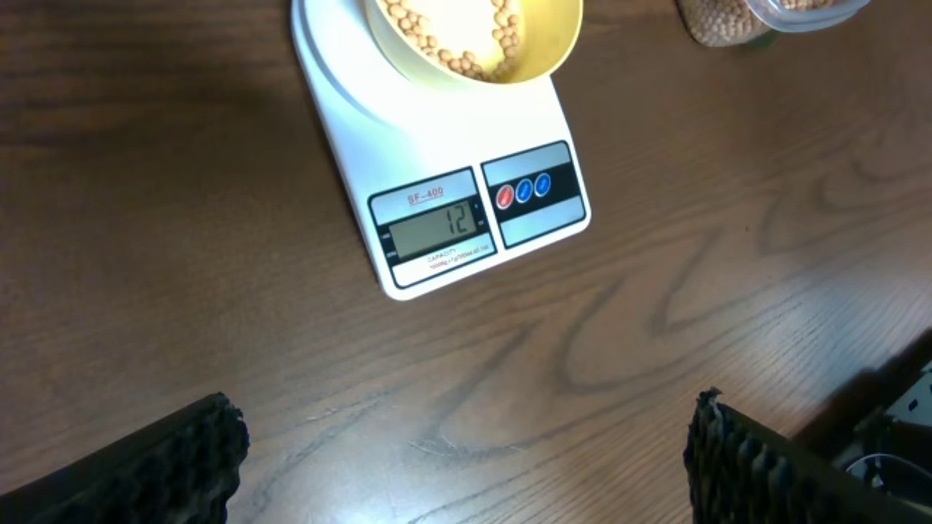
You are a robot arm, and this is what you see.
Does the ray from the fingers go within 42 mm of the bowl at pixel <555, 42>? (yes/no)

no

Is the blue MODE button at pixel <542, 184> leftward or rightward of the gripper?

right

L/R offset to the scale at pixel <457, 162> from the tips?

7 mm left

Camera distance of the blue MODE button at pixel <542, 184>?

~307 mm

Quick check: fingertips to the scale, along the approach axis, how far?

~209 mm

